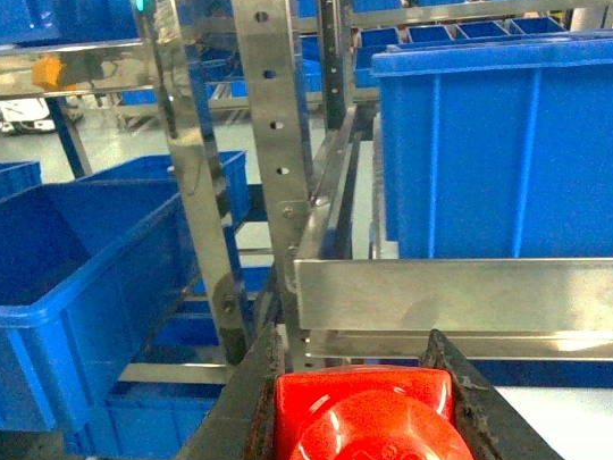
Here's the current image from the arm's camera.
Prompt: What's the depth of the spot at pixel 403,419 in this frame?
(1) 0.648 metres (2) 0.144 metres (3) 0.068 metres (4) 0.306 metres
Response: (3) 0.068 metres

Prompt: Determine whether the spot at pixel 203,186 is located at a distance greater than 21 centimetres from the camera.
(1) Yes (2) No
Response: (1) Yes

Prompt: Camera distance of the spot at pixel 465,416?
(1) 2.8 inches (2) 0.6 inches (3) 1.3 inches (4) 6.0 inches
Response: (1) 2.8 inches

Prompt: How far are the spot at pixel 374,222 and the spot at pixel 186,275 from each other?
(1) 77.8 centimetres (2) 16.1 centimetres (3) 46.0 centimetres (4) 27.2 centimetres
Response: (3) 46.0 centimetres

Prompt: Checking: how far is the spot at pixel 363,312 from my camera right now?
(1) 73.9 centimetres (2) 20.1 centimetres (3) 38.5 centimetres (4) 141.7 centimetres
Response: (3) 38.5 centimetres

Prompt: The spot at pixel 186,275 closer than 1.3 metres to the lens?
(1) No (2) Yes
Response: (2) Yes

